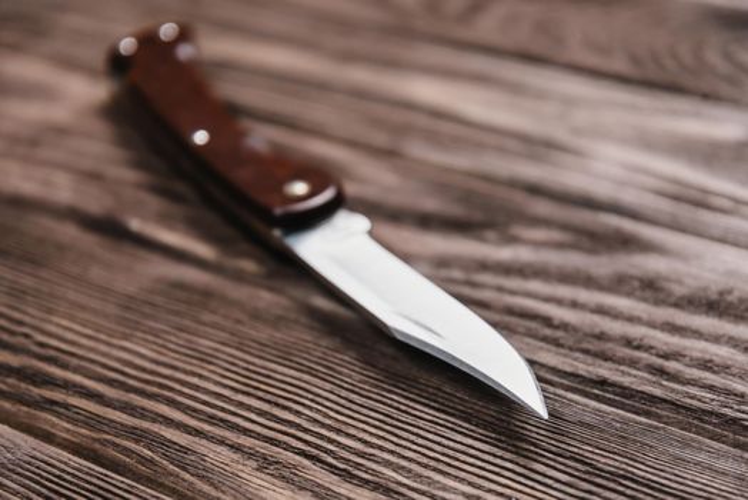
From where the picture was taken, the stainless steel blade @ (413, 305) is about 26 cm away.
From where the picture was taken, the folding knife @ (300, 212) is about 27 cm away.
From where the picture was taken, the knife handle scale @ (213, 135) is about 29 cm away.
